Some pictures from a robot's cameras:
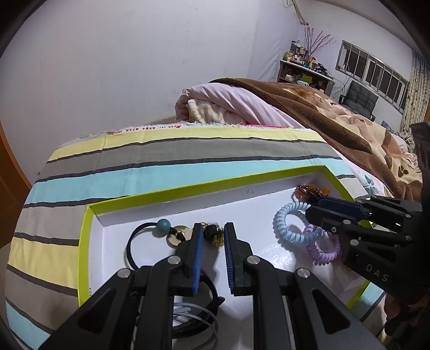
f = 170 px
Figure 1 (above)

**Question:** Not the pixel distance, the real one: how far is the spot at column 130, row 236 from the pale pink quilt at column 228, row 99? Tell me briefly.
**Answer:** About 0.463 meters, straight-line.

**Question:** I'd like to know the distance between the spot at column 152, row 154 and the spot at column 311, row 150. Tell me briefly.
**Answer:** Around 0.270 meters.

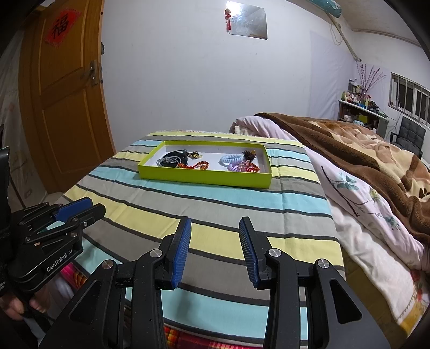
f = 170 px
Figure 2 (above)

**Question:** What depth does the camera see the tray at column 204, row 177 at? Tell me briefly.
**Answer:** Approximately 0.315 meters.

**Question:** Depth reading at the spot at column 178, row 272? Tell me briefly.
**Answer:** Around 0.074 meters.

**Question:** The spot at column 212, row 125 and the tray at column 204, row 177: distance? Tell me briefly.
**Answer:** About 1.247 meters.

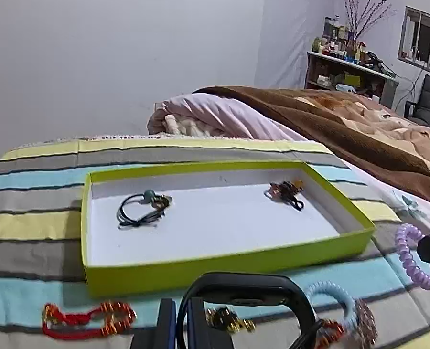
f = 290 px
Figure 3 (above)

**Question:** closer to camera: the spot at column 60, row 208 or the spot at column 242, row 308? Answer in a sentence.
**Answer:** The spot at column 242, row 308 is closest.

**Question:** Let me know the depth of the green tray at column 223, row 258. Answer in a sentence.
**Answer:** The depth is 0.208 meters.

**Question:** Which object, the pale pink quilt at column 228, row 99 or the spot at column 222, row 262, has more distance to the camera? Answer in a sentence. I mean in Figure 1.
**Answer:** The farther one is the pale pink quilt at column 228, row 99.

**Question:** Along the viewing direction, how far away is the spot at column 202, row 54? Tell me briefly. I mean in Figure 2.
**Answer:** 1.081 meters, roughly.

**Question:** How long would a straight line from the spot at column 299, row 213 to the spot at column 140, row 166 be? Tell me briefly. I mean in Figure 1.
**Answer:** Close to 0.201 meters.

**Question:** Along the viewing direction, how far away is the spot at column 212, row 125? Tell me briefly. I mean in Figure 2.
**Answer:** About 1.456 meters.

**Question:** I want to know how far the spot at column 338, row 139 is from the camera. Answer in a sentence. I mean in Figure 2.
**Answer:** It's 0.625 meters away.

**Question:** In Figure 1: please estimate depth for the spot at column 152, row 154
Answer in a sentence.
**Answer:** The camera is 0.212 meters from the spot at column 152, row 154.

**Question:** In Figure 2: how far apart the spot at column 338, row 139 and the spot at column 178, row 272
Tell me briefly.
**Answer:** About 0.877 meters.

